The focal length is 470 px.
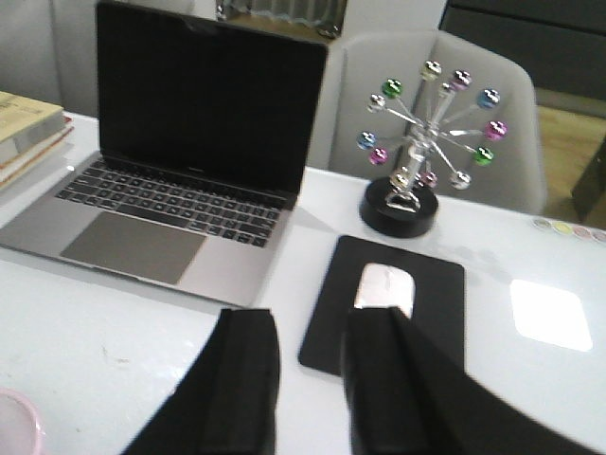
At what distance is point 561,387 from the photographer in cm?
46.8

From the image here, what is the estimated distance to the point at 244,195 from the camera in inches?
24.88

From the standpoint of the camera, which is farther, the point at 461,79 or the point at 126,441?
the point at 461,79

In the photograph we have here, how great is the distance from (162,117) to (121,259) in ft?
0.70

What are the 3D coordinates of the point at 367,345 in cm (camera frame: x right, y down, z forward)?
(1.4, 2.7, 9.8)

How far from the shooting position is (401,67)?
0.83 metres

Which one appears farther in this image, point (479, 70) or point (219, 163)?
point (479, 70)

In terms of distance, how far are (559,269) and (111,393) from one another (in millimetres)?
541

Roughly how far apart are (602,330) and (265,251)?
1.294ft

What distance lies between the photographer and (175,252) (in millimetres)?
533

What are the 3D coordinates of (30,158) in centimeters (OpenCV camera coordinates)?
(-35.5, -7.6, 61.9)

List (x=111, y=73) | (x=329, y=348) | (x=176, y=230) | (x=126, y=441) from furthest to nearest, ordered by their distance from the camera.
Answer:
(x=111, y=73), (x=176, y=230), (x=329, y=348), (x=126, y=441)

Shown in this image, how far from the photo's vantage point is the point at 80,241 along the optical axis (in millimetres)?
530

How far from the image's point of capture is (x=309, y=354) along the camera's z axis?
1.505ft

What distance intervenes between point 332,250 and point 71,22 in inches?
30.31

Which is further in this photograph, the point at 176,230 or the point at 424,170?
the point at 424,170

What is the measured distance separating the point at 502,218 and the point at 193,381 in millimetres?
670

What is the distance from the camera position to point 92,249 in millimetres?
522

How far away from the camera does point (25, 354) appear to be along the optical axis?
0.43 meters

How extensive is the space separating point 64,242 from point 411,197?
1.398 feet

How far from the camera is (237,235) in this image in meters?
0.57

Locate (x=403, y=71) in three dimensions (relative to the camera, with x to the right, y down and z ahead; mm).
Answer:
(184, -257, 831)

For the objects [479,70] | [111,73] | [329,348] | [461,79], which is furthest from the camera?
[479,70]
